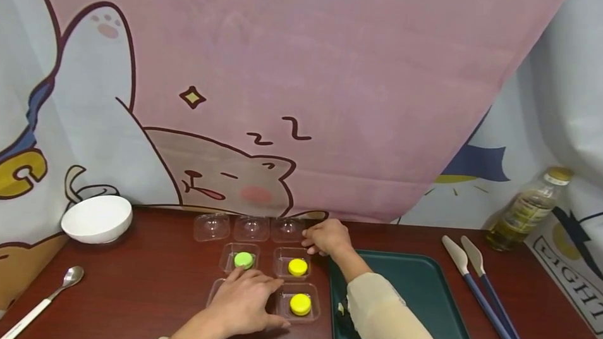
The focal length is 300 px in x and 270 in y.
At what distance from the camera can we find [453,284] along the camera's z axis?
578 millimetres

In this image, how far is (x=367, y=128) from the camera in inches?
18.58

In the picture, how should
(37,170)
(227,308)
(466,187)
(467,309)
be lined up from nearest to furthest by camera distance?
(227,308) < (37,170) < (467,309) < (466,187)

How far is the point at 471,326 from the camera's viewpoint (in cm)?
50.0

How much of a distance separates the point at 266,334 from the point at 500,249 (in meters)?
0.539

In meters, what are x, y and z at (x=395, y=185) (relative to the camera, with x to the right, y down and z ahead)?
(0.170, 0.033, 0.557)

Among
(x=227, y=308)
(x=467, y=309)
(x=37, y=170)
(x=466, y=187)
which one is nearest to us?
(x=227, y=308)

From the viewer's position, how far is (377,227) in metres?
0.779

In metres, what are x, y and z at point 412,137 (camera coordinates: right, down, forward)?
(0.169, -0.052, 0.477)

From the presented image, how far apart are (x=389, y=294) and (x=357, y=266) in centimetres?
6.7

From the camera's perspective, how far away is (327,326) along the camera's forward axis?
48.2cm

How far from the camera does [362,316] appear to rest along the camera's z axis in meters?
0.404

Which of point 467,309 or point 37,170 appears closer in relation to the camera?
point 37,170

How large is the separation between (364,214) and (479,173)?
0.740ft

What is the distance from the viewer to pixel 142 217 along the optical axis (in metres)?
0.655

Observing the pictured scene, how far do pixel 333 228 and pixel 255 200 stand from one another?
17.5cm

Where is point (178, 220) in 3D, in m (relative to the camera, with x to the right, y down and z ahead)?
(-0.283, 0.129, 0.655)

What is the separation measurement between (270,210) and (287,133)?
237 millimetres

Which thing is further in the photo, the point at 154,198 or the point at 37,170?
the point at 154,198

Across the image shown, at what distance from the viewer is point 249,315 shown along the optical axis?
1.277 feet

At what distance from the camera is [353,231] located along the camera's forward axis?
77.7cm

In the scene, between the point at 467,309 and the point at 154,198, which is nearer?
the point at 467,309

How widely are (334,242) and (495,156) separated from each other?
325mm
